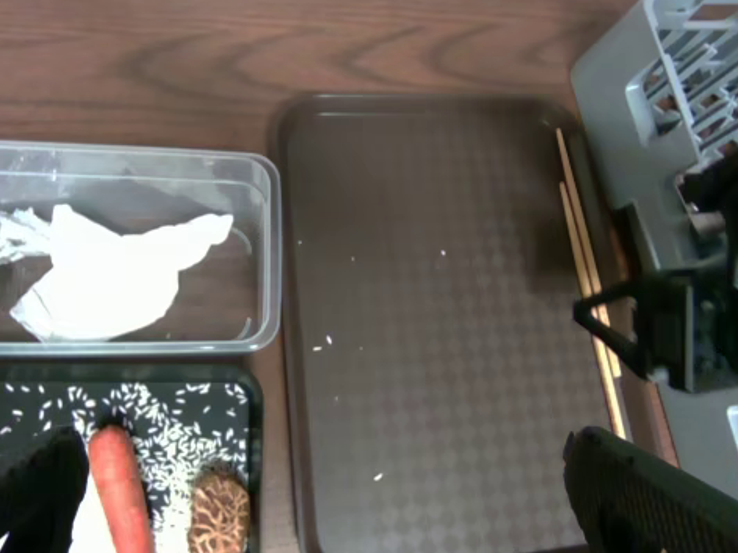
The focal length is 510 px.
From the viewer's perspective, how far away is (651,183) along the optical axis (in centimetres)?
45.5

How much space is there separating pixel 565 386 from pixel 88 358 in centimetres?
38.3

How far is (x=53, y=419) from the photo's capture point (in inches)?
13.67

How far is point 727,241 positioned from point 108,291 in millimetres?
398

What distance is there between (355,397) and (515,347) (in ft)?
0.473

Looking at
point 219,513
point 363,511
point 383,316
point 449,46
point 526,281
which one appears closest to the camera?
point 219,513

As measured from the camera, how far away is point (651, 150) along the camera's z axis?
0.453 meters

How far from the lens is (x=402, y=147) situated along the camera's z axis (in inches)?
18.60

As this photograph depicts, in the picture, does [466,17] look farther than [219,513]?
Yes

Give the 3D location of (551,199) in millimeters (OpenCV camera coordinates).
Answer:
(170, -73, 490)

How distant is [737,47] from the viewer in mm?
544

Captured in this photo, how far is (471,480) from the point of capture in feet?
1.317

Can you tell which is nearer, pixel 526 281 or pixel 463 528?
pixel 463 528

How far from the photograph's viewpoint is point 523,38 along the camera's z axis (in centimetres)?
54.1

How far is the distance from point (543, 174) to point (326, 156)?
20.9 cm

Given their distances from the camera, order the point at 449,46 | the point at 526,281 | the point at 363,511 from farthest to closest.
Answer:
the point at 449,46, the point at 526,281, the point at 363,511

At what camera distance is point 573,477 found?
99 mm

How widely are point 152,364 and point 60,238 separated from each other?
0.115 meters

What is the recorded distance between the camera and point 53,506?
0.264ft

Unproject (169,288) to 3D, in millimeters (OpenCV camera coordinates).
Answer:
(-152, 9, 377)

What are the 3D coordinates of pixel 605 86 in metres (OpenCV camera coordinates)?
(0.223, -0.180, 0.496)

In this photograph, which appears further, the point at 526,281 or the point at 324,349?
the point at 526,281

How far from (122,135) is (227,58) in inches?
4.79
